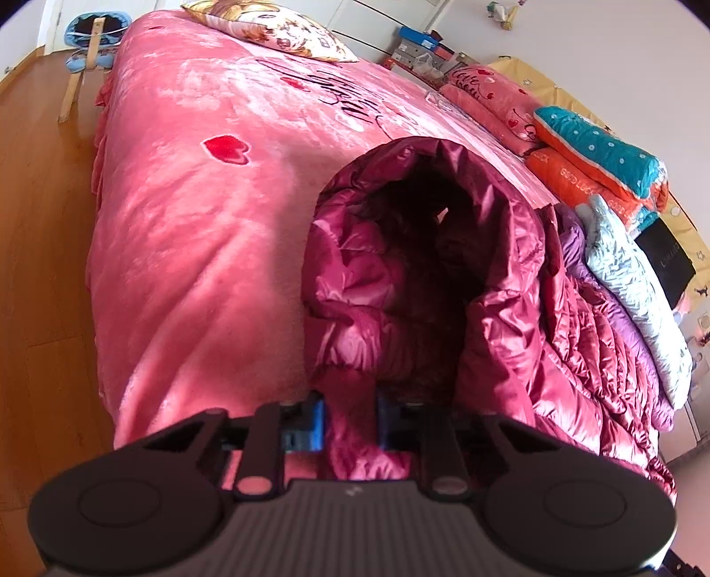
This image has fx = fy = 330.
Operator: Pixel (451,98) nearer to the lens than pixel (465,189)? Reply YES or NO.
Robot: NO
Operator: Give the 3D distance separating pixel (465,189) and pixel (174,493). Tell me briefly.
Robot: About 0.183m, straight-line.
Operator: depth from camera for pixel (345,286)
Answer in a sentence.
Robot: It's roughly 0.173m from the lens.
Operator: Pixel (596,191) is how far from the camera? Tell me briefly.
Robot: Looks like 1.013m.
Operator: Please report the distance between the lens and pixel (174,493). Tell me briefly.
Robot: Roughly 0.052m from the viewpoint.
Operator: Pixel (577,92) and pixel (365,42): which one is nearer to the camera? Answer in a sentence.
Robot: Pixel (577,92) is nearer the lens.
